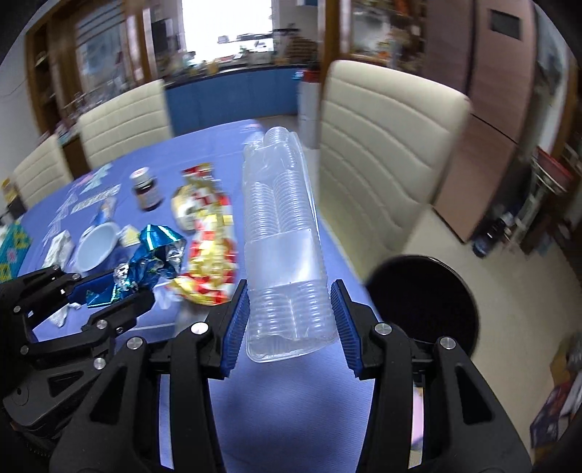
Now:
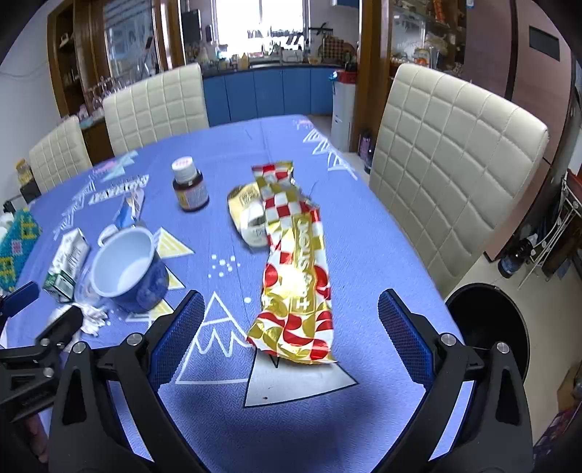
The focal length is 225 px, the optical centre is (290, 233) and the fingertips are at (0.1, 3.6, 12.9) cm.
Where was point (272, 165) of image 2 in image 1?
[194, 167]
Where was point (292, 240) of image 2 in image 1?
[211, 222]
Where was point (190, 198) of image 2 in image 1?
[147, 200]
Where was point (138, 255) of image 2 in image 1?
[106, 244]
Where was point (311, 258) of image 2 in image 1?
[223, 233]
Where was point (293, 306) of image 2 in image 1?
[210, 270]
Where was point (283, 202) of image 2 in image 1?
[205, 195]
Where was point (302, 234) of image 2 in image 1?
[218, 216]
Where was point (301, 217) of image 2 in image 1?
[216, 204]
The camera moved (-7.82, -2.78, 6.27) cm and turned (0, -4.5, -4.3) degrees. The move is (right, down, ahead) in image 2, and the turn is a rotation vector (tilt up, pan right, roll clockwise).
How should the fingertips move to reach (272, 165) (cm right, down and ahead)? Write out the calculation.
Match in image 1: (194, 167)
Lens distortion: too large to triangulate
Depth ≈ 22.1 cm
Right of the camera ≈ -1.8 cm
Down from the camera ≈ -6.9 cm
Offset = (right, down, depth) − fingertips = (-1.8, -6.9, 22.1) − (0.1, 3.6, 12.9) = (-1.9, -10.5, 9.2) cm
Would the fingertips close on that exact spot? no
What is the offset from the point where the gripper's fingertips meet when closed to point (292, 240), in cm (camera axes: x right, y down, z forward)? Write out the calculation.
Match in image 1: (211, 222)
Lens distortion: small
With the camera's turn undone = (211, 222) rotated by (0, 4.5, 4.3) degrees = (231, 217)
Parallax in x = 231 − 292 = -61 px
Pixels from centre = 231 − 290 = -59 px
Depth = (focal length × move right − pixels from centre × move ahead) ÷ parallax = (225 × (-7.82) − (-59) × 6.27) ÷ (-61) = (-1759.5 − (-369.93)) ÷ (-61) = -1389.57 ÷ (-61) = 22.8 cm
Right of the camera = (x − centre x) × depth ÷ focal length = (292 − 290) × 22.8 ÷ 225 = 0.2 cm
Down from the camera = (y − centre y) × depth ÷ focal length = (240 − 233) × 22.8 ÷ 225 = 0.7 cm
Offset = (right, down, depth) − fingertips = (0.2, 0.7, 22.8) − (0.1, 3.6, 12.9) = (0.1, -2.9, 9.9) cm
Would the fingertips close on that exact spot? no
